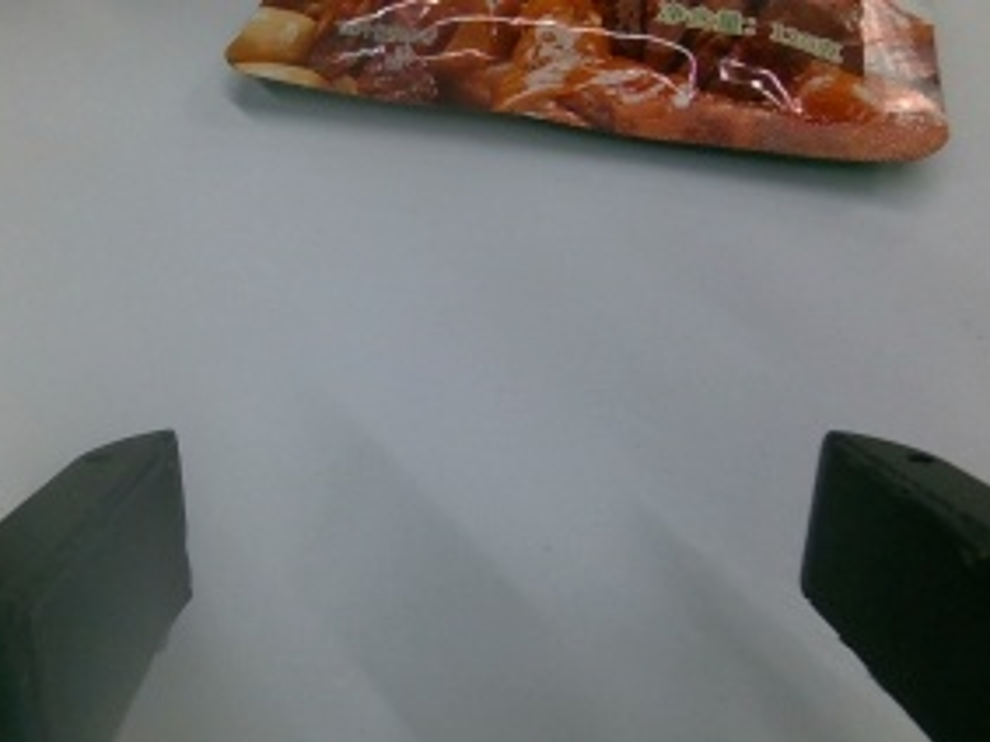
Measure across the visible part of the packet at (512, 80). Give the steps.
Real size ≈ 14.6 cm
Edge pixels: (264, 80), (935, 80)
Size in pixels = 935 − 264 = 671 px
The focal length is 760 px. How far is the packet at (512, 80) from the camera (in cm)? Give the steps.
Depth = focal length × real size ÷ size in pixels = 760 × 14.6 ÷ 671 = 16.5 cm
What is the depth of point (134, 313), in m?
0.16
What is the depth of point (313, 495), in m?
0.13
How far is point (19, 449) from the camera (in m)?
0.14
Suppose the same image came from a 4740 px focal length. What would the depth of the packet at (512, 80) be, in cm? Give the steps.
Depth = focal length × real size ÷ size in pixels = 4740 × 14.6 ÷ 671 = 103.1 cm
